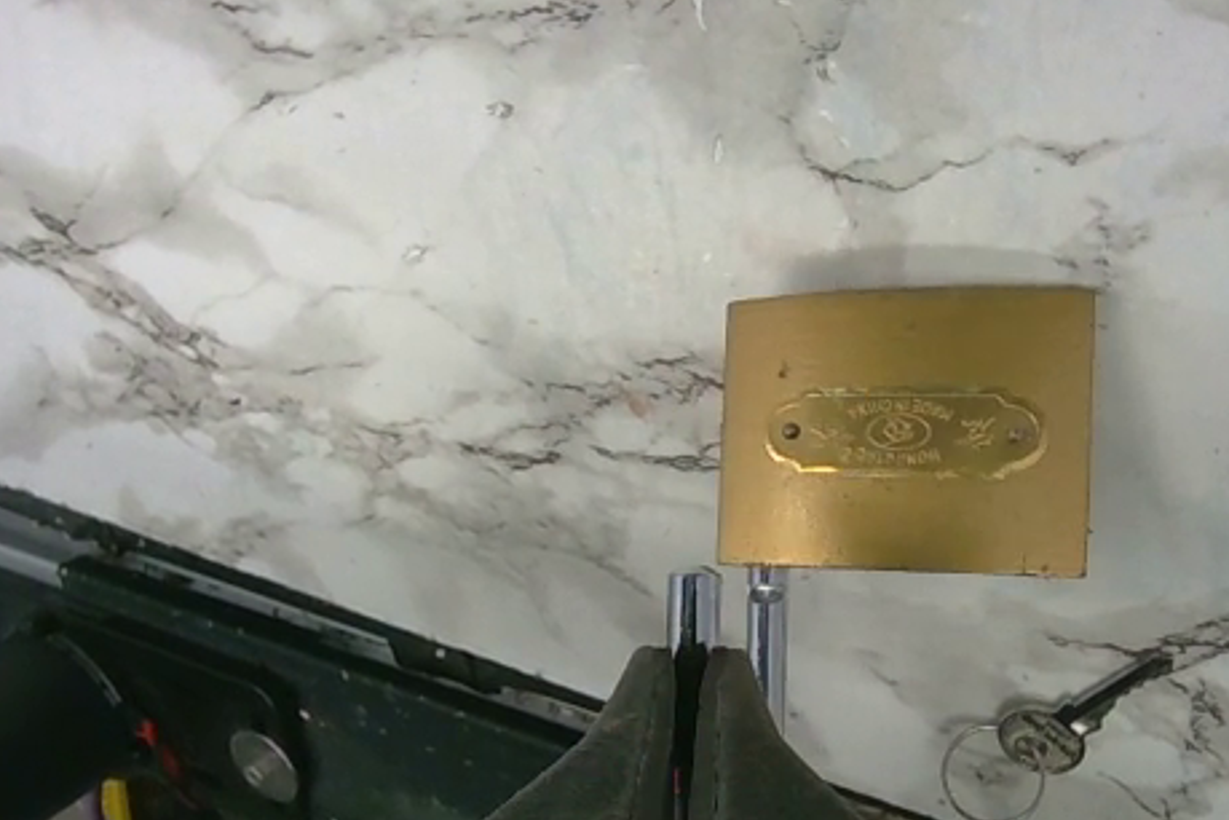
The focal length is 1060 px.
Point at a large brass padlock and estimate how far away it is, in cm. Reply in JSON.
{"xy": [906, 424], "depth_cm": 18.2}
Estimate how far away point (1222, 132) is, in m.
0.17
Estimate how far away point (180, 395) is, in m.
0.30
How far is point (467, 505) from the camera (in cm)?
27.7
